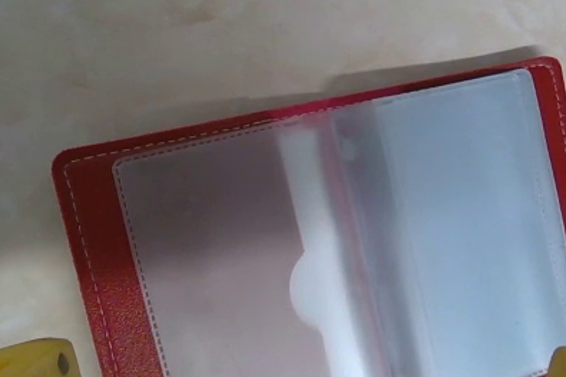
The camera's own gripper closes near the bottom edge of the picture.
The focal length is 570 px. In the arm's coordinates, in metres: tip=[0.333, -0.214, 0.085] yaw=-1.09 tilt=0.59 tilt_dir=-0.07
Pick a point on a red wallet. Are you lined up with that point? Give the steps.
Red wallet: at (323, 275)
Going straight down, the gripper lands at: (239, 301)
Offset right in the picture ≈ 0.024 m
Offset up in the picture ≈ 0.005 m
Picture right, in the arm's axes = (cos(yaw), sin(yaw)) = (cos(-1.09), sin(-1.09)) = (0.462, -0.887)
Picture up, in the arm's axes = (-sin(yaw), cos(yaw)) = (0.887, 0.462)
Move = offset right * picture right + offset up * picture up = 0.024 * (0.462, -0.887) + 0.005 * (0.887, 0.462) = (0.016, -0.019) m
Goal = tip + move = (0.333, -0.214) + (0.016, -0.019) = (0.349, -0.233) m
Length of the move = sqrt(0.016^2 + (-0.019)^2) = 0.025 m
Lined up (within 0.02 m)? 0.025 >= 0.02, so no
